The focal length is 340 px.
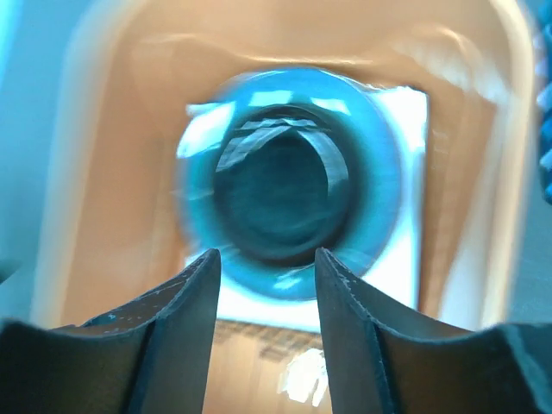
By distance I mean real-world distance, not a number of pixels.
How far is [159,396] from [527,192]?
329 mm

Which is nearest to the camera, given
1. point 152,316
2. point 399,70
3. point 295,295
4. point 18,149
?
point 152,316

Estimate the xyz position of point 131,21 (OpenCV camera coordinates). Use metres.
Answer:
(-0.103, -0.135, 0.239)

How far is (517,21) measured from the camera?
150 millimetres

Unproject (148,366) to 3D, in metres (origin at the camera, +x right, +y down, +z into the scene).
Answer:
(-0.023, 0.029, 0.062)

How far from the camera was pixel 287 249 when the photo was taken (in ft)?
0.991

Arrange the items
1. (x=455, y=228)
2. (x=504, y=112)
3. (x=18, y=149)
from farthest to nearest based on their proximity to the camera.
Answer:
(x=18, y=149) > (x=455, y=228) > (x=504, y=112)

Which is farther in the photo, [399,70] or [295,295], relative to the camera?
[295,295]

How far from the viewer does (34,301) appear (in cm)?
47.4

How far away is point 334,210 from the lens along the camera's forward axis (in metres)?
0.289

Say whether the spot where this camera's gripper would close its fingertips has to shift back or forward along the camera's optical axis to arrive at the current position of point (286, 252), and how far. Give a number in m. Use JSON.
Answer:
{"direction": "forward", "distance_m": 0.153}

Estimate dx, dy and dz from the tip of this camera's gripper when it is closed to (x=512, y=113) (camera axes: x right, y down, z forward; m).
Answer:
(0.110, -0.063, 0.001)

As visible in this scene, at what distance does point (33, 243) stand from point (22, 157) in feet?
0.429

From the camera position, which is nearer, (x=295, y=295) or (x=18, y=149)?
(x=295, y=295)

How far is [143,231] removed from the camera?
1.030 feet

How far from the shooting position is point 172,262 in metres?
0.357

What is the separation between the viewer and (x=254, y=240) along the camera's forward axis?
0.313 metres

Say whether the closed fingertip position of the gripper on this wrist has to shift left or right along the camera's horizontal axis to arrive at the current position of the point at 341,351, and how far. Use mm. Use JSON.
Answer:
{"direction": "right", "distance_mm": 22}

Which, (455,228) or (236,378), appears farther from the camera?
(236,378)

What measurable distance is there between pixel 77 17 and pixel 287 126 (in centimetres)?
39.5

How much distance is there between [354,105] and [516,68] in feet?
0.450

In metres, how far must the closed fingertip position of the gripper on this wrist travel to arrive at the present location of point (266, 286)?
0.163

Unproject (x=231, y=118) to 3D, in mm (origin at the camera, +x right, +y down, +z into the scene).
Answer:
(-41, -84, 312)

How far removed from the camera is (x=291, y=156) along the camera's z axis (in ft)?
0.992

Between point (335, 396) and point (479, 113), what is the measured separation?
175 mm

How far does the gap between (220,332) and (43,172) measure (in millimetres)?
354

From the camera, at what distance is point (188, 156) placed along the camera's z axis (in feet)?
1.070
